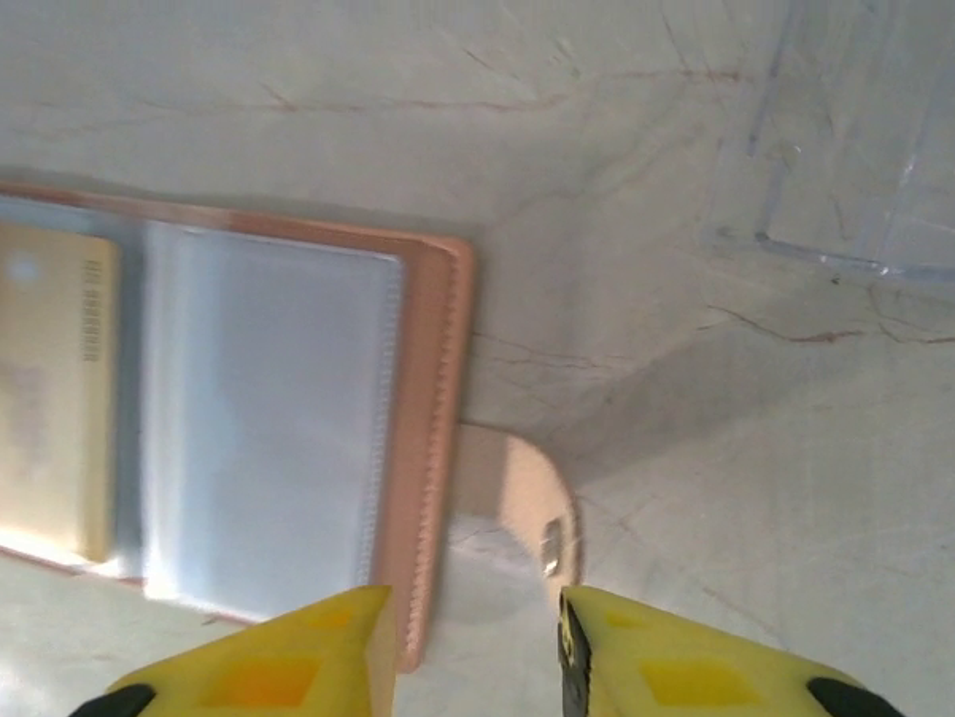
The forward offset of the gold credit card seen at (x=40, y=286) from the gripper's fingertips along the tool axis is 8.4 centimeters.
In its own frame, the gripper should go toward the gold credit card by 11.1 centimeters left and 2.5 centimeters up.
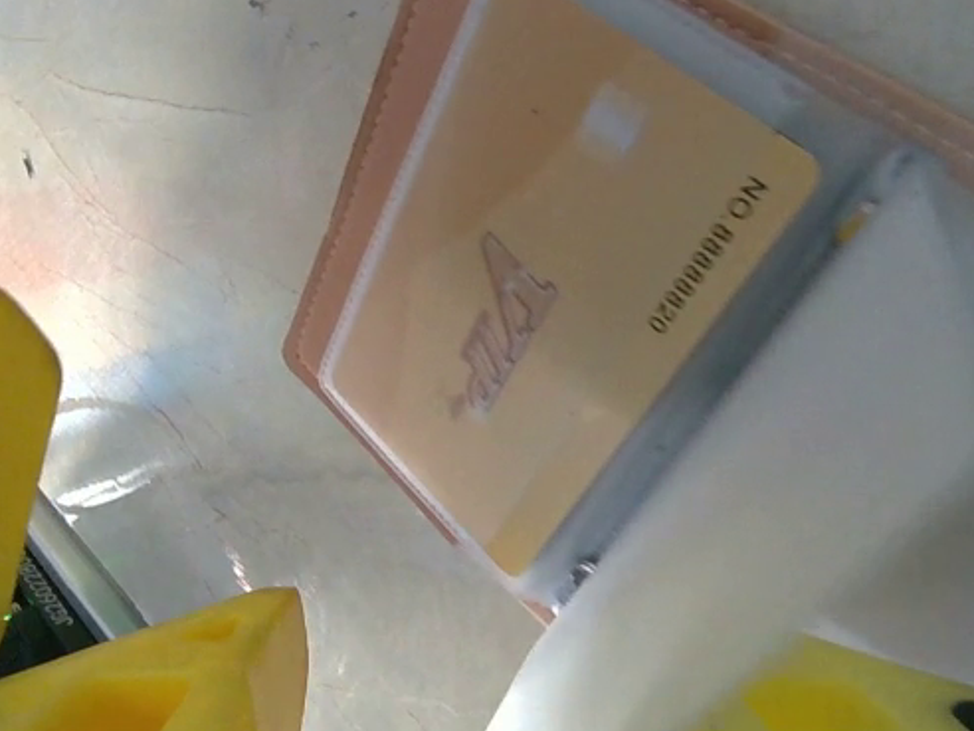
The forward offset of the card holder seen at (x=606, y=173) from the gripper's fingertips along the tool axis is 4.1 centimeters.
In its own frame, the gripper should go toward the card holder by 2.1 centimeters right and 4.4 centimeters up.
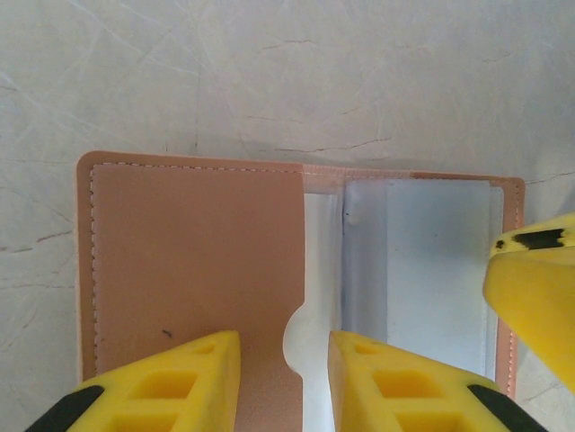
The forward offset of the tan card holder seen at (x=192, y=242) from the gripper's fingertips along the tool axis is 1.3 centimeters.
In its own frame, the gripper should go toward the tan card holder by 2.4 centimeters left and 2.5 centimeters up.
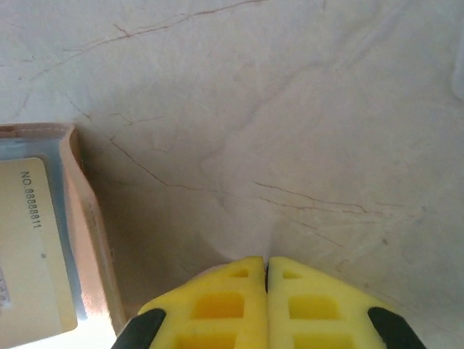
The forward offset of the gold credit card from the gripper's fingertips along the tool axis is 2.1 centimeters.
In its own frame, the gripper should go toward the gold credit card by 9.3 centimeters left and 4.5 centimeters down.
